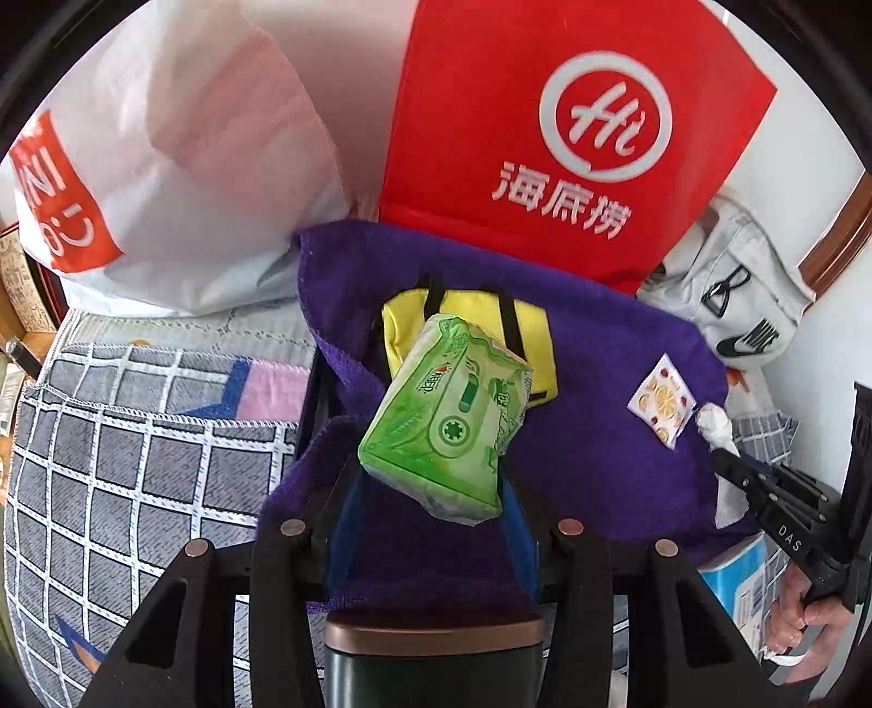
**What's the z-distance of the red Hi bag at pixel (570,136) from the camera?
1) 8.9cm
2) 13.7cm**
2)

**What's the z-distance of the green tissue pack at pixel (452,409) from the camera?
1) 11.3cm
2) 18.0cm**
1)

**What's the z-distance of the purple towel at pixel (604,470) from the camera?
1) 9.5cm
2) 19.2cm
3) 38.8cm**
2)

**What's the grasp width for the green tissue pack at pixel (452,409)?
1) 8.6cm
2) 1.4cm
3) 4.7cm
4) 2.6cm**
3)

